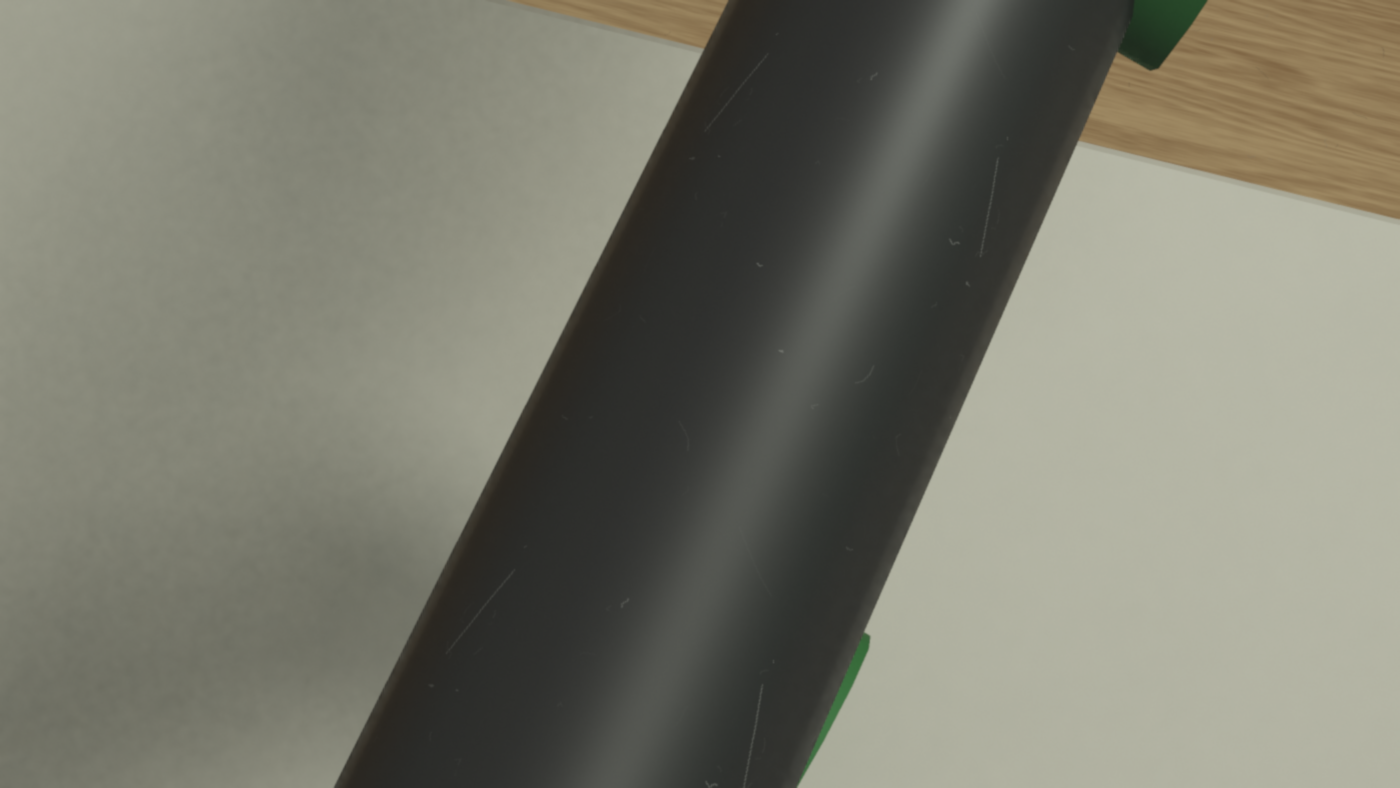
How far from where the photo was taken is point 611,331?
27.7 cm

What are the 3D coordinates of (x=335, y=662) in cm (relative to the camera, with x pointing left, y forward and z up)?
(9.8, 69.0, -7.2)

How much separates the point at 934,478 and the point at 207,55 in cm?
23.0

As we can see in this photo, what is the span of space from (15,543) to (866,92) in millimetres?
463

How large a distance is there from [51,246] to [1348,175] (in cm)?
95.6

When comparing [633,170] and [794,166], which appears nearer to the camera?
[794,166]

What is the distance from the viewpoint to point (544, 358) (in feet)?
2.297

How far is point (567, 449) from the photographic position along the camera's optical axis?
271mm

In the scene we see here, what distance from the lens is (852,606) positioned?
0.902 ft

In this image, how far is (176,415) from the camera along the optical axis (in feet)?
2.283

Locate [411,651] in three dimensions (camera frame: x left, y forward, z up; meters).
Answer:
(0.030, 0.271, -0.027)

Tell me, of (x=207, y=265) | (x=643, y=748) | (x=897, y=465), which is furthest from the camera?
(x=207, y=265)

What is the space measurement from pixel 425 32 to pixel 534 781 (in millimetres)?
479

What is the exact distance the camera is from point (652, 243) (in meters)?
0.281

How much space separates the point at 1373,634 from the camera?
2.293ft

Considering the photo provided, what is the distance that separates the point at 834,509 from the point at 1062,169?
58 mm

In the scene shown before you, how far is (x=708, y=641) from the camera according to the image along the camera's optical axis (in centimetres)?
26.1

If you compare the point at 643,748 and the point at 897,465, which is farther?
the point at 897,465

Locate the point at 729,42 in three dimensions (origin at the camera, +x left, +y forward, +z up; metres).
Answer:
(-0.003, 0.294, 0.040)

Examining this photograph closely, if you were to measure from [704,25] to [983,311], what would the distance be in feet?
3.956

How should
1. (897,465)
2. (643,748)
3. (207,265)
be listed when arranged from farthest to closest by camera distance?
(207,265), (897,465), (643,748)

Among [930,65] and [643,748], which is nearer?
[643,748]

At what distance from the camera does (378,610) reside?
0.692m
